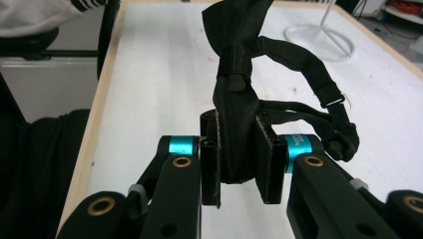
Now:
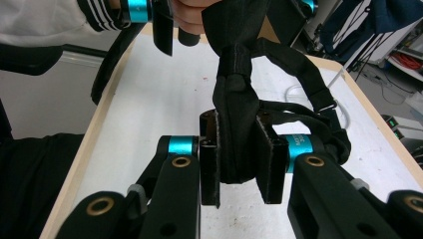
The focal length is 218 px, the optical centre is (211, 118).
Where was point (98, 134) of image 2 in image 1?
[108, 86]
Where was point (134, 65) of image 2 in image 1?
[130, 28]
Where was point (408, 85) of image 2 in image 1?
[410, 31]
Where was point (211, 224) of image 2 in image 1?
hidden
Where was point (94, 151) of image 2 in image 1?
[108, 99]
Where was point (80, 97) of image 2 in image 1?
[84, 97]
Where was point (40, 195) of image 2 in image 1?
[66, 163]
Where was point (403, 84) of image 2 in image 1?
[405, 31]
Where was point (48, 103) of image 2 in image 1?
[55, 108]
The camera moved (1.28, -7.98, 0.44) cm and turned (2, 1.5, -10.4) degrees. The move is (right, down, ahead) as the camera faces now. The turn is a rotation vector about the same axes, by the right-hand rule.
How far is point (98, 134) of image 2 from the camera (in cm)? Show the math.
In image 1: (108, 86)
Lens distortion: small
Without the rotation = (108, 86) rotated by (-2, -1.5, 10.4) degrees = (108, 75)
Parallax in y = 75 - 134 = -59 px
Pixels from centre = 75 - 118 = -43 px
Depth = (focal length × move down - pixels from centre × move ahead) / parallax = (218 × (-7.98) - (-43) × 0.44) / (-59) = (-1739.64 - (-18.92)) / (-59) = -1720.72 / (-59) = 29.2 cm
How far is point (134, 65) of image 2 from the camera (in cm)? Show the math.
In image 1: (130, 28)
Lens distortion: small
Without the rotation = (130, 28) rotated by (-2, -1.5, 10.4) degrees = (142, 22)
Parallax in y = 22 - 65 = -43 px
Pixels from centre = 22 - 118 = -96 px
Depth = (focal length × move down - pixels from centre × move ahead) / parallax = (218 × (-7.98) - (-96) × 0.44) / (-43) = (-1739.64 - (-42.24)) / (-43) = -1697.4 / (-43) = 39.5 cm
